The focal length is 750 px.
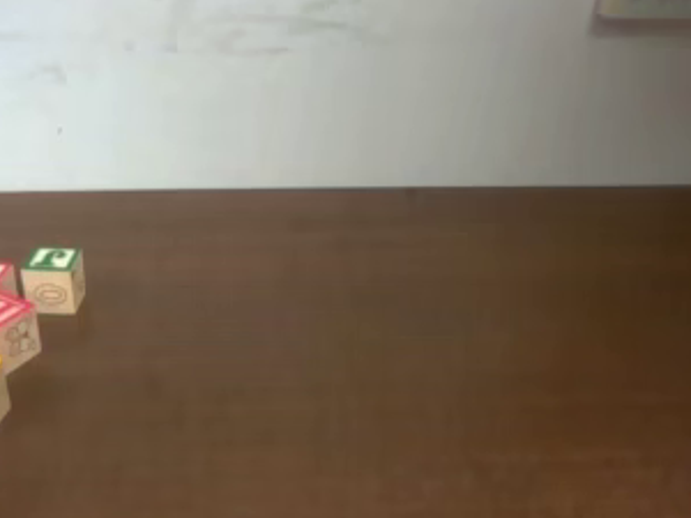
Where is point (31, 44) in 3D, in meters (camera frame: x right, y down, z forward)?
(-0.237, -0.162, 0.541)

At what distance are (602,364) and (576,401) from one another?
0.044m

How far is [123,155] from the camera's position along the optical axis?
0.595 meters

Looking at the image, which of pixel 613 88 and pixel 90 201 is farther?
pixel 613 88

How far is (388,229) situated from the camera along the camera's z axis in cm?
58.3

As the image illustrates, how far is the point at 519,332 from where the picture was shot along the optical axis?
0.467 m

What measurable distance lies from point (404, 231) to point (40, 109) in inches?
11.78

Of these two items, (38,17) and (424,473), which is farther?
(38,17)

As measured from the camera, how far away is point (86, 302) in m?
0.454

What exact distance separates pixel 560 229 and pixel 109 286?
34.8cm

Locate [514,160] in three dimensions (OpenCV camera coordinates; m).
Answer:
(0.142, -0.084, 0.667)

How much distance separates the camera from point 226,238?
1.800 ft

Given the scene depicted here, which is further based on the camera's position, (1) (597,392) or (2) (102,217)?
(2) (102,217)

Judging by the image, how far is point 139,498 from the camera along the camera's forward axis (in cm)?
31.7

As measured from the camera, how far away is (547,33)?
0.619 meters

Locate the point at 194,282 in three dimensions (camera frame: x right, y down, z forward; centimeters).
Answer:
(-10.0, 1.5, 48.6)

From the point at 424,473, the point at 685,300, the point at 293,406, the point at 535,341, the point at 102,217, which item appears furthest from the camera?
the point at 102,217

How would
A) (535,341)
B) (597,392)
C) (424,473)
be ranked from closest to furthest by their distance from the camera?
(424,473)
(597,392)
(535,341)

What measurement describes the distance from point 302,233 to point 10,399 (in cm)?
25.9

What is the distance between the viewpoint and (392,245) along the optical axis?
1.834 ft

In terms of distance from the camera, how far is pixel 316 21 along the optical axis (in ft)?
1.896

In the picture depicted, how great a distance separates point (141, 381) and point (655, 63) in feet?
1.625

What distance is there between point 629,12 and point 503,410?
0.366 metres
